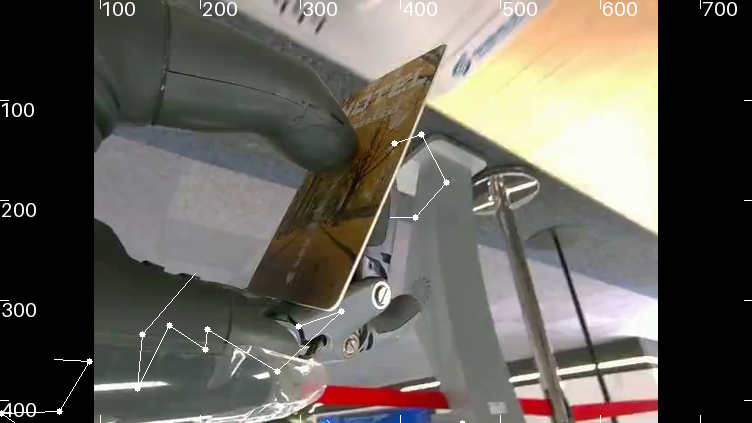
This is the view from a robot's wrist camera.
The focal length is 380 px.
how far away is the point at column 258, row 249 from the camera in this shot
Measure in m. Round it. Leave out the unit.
2.1
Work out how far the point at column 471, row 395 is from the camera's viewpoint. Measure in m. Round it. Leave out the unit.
1.0
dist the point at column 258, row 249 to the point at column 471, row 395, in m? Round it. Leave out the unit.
1.4
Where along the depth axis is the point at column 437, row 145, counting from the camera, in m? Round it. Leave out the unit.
1.4
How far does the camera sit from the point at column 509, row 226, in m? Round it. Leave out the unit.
1.7
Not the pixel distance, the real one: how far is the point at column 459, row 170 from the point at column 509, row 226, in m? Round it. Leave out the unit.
0.4
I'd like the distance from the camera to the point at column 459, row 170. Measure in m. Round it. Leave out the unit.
1.5
